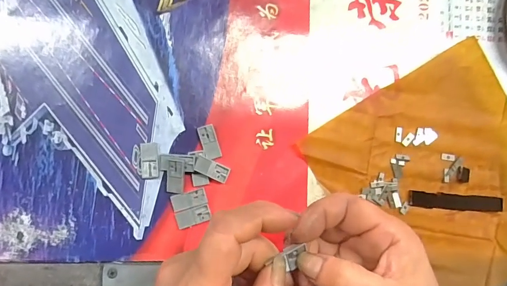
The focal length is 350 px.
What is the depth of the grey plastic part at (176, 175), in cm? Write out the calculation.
Edges: (175, 160), (175, 194)
Actual size ≈ 2.7 cm
Apparent size = 194 - 160 = 34 px
Distance from the camera = focal length * actual size / apparent size = 350 * 2.7 / 34 = 27.8 cm
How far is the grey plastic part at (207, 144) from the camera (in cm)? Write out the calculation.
Edges: (204, 125), (214, 159)
Actual size ≈ 2.9 cm
Apparent size = sqrt((214 - 204)^2 + (159 - 125)^2) = 35 px
Distance from the camera = focal length * actual size / apparent size = 350 * 2.9 / 35 = 29.0 cm
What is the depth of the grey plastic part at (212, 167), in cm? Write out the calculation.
Edges: (194, 161), (228, 177)
Actual size ≈ 3.0 cm
Apparent size = sqrt((228 - 194)^2 + (177 - 161)^2) = 38 px
Distance from the camera = focal length * actual size / apparent size = 350 * 3.0 / 38 = 27.6 cm
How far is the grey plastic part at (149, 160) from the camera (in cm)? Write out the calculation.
Edges: (149, 142), (149, 179)
Actual size ≈ 2.9 cm
Apparent size = 179 - 142 = 37 px
Distance from the camera = focal length * actual size / apparent size = 350 * 2.9 / 37 = 27.4 cm
